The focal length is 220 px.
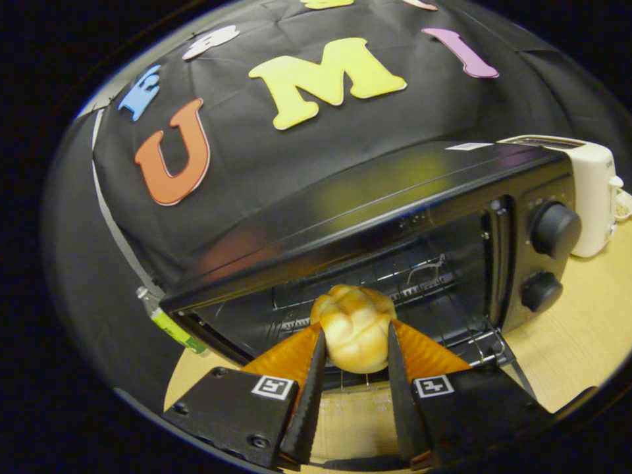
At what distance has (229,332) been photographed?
0.591ft

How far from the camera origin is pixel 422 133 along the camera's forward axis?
1.247 feet

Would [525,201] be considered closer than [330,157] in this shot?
Yes

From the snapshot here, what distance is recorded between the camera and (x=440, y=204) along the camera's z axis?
0.074 metres

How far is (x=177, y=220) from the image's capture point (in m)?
0.523

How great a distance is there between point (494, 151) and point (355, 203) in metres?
0.111

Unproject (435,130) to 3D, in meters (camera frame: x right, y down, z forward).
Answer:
(0.251, -0.281, 0.372)

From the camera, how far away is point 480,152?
0.109 meters

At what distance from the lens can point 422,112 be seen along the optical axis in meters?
0.365

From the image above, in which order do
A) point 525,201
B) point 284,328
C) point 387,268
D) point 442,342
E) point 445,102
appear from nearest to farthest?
point 525,201
point 442,342
point 284,328
point 387,268
point 445,102

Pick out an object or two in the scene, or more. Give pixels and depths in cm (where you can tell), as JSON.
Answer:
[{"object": "green label", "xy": [170, 322]}, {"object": "black toaster oven", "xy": [390, 224], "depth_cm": 8.1}, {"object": "white pop-up toaster", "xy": [591, 197]}, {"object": "light wooden table", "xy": [594, 329]}, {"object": "wire rack", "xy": [420, 283]}]

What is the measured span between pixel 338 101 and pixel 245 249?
0.448m

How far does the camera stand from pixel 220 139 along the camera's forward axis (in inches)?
17.71

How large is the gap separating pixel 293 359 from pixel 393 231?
0.088 metres

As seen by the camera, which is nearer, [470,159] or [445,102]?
[470,159]

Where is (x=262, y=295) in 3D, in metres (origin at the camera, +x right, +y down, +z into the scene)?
(-0.071, 0.085, 0.262)

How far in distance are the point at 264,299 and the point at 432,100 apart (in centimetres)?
57.0

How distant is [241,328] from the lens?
0.653 ft
